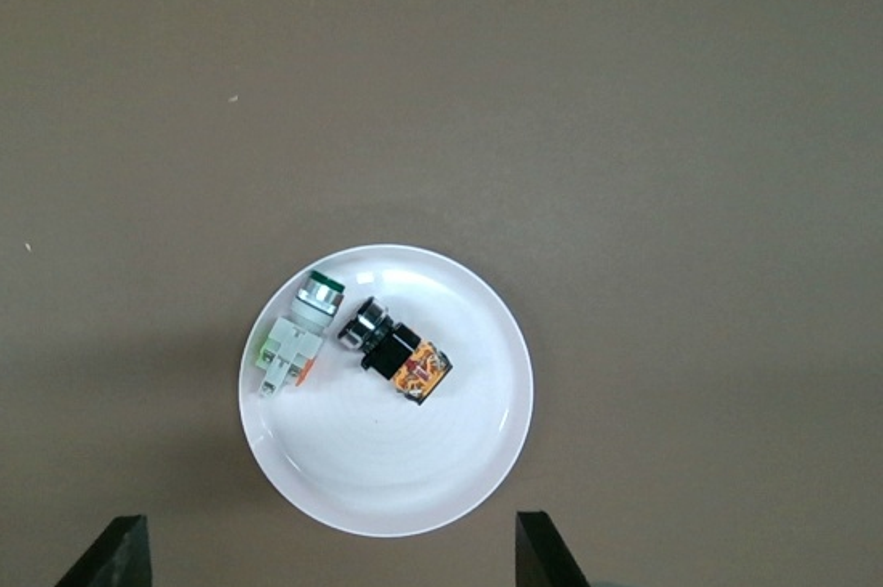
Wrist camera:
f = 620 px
Looking at the gripper camera image, is the plate at pixel (x=386, y=473) narrower than 14 centimeters? Write 1 for yes and 0 for no. -> 0
Hey, in this wrist-cam shot, is the switch at pixel (x=398, y=355) down or up from the plate at pixel (x=386, y=473)? -> Up
